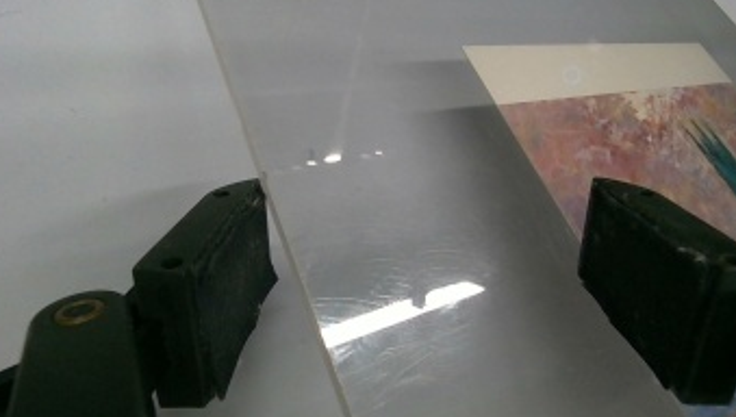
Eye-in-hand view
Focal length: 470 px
So how far away from us is point (622,239) in this picture?
A. 2.8 cm
B. 4.0 cm
C. 5.7 cm
D. 8.1 cm
D.
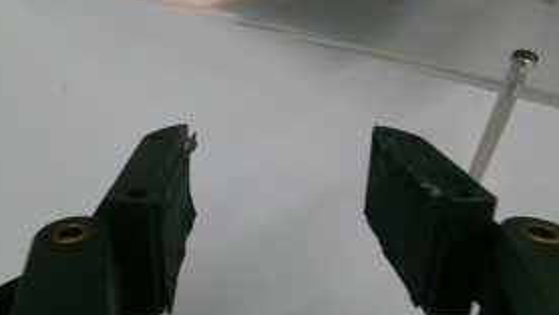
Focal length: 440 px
So how far away from us is point (366,141) in this picture?
A. 21.6 cm
B. 60.3 cm
C. 36.0 cm
A.
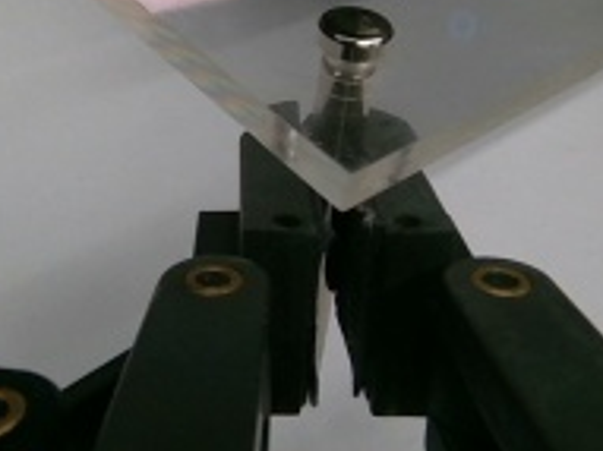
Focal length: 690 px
So how far away from us is point (266,291) in this picture?
A. 13.7 cm
B. 26.7 cm
C. 7.0 cm
C.
